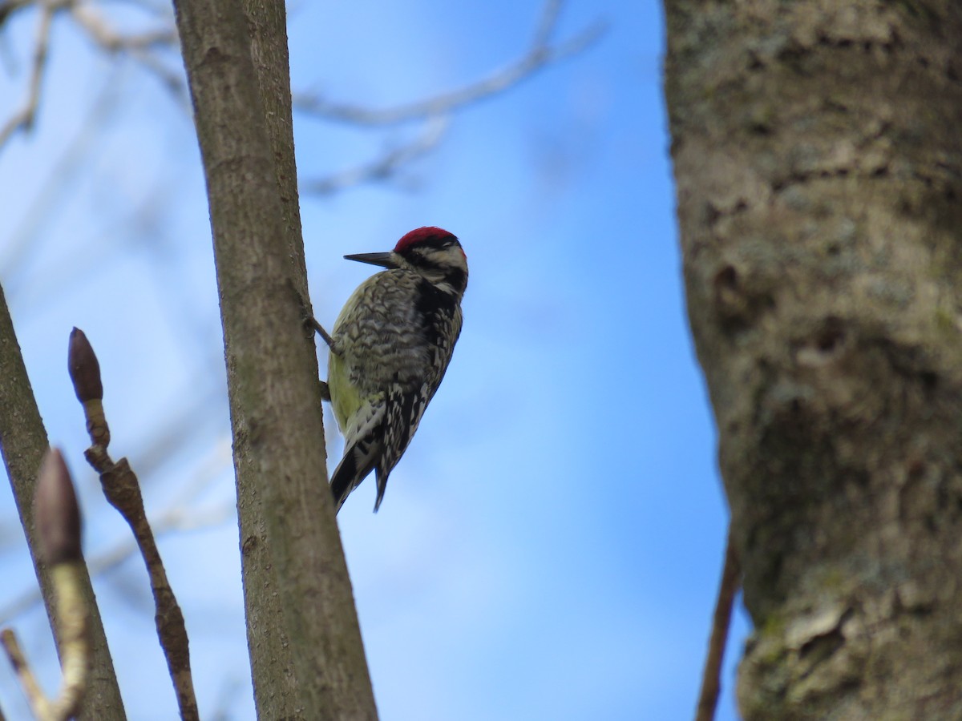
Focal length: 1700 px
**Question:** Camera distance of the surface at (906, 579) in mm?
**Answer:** I'd say 506 millimeters.

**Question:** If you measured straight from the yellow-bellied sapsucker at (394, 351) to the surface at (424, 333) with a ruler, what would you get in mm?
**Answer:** It comes to 30 millimeters.

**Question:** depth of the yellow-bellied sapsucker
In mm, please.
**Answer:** Roughly 1001 millimeters from the viewpoint.

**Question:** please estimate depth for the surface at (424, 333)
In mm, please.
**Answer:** 1023 millimeters from the camera.

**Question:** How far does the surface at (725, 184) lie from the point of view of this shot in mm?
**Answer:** 537 millimeters or so.

